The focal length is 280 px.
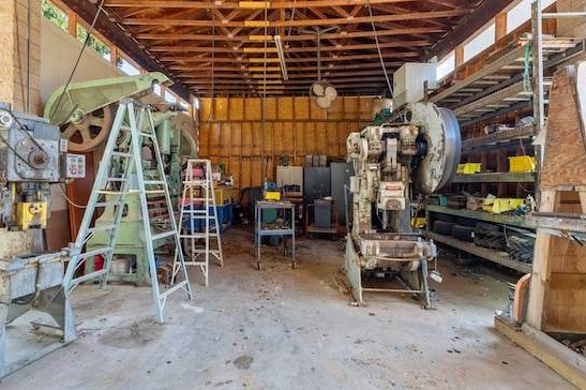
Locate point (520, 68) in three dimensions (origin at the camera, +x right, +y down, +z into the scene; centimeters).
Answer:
(279, -155, 328)

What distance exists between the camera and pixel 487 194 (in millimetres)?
4342

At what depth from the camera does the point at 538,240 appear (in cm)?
210

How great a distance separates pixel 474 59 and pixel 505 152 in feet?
5.73

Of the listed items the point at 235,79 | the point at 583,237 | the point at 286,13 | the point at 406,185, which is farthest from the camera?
the point at 235,79

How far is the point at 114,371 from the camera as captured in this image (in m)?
2.00

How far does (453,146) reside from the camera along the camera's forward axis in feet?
8.92

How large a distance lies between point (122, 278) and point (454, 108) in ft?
19.4

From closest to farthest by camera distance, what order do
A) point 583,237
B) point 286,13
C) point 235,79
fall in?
point 583,237
point 286,13
point 235,79

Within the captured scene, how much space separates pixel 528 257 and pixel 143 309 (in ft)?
14.5

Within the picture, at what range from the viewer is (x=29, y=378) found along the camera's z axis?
1.95m

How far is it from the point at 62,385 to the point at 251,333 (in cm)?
129

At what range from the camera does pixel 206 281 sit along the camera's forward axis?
12.3 feet

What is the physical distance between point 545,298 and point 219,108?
10.4m

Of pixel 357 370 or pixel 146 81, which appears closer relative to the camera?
pixel 357 370

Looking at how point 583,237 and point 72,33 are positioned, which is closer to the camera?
point 583,237

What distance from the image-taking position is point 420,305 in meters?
3.03

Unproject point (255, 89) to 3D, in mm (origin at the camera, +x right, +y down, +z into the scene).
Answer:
(-1281, -3725, 10071)

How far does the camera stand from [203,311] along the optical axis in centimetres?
299

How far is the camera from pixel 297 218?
8.12m

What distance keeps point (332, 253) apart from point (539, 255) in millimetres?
3730

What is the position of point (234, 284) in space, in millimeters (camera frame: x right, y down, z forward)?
(-789, 1227, 3826)

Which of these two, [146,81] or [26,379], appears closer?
[26,379]
